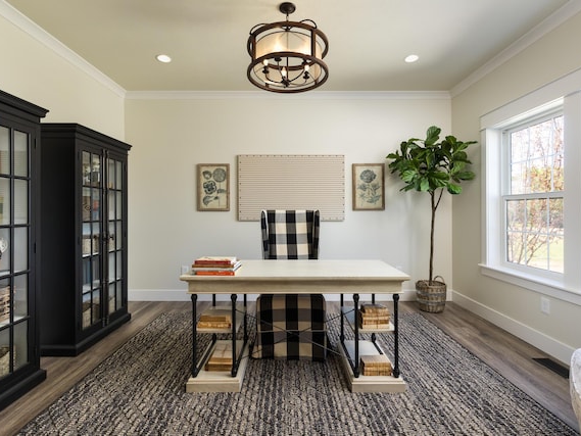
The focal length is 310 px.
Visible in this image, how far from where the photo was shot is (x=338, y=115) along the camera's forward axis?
3.95m

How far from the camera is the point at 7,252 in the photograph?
1.97 m

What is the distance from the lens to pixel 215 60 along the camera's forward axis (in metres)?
3.16

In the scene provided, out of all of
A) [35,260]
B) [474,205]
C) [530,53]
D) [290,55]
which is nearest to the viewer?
[290,55]

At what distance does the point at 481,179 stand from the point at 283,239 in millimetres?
2283

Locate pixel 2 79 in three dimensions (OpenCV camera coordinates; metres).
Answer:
(-2.16, -1.05, 2.40)

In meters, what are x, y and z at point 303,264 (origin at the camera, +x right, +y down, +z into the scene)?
(0.10, 0.36, 2.36)

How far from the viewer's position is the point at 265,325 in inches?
94.0

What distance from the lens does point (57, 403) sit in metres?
1.90

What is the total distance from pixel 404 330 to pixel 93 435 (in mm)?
2509

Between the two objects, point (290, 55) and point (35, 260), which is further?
point (35, 260)

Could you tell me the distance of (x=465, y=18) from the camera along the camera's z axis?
2.44 meters

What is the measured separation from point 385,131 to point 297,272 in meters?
2.66

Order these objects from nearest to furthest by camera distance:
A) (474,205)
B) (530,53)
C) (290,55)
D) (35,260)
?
(290,55)
(35,260)
(530,53)
(474,205)

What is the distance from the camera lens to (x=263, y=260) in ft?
8.44

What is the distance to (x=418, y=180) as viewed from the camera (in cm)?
338

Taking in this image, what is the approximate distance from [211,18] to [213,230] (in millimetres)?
2336

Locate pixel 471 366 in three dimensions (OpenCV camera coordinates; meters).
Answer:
(1.34, 1.09, 2.26)

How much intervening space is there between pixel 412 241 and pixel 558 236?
5.14ft

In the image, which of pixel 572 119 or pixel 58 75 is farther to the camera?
pixel 58 75

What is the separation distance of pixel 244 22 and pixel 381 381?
9.26ft

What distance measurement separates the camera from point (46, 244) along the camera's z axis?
2.60m
